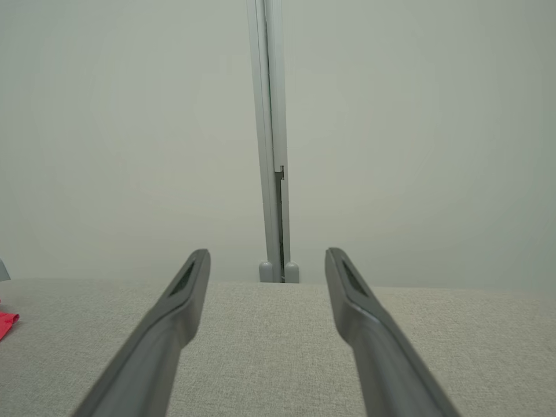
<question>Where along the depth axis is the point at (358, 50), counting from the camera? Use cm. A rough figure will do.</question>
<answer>Somewhere near 61 centimetres.</answer>
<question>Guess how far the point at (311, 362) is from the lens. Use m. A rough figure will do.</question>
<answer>Maybe 0.28 metres.</answer>
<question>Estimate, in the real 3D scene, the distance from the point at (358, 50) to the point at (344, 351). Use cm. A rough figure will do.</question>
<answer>Close to 58 centimetres.</answer>
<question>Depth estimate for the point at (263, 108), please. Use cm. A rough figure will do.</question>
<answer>About 67 centimetres from the camera.</answer>
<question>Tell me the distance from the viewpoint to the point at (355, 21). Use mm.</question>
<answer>About 599 millimetres from the camera.</answer>
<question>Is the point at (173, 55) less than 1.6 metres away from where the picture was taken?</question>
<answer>Yes.</answer>
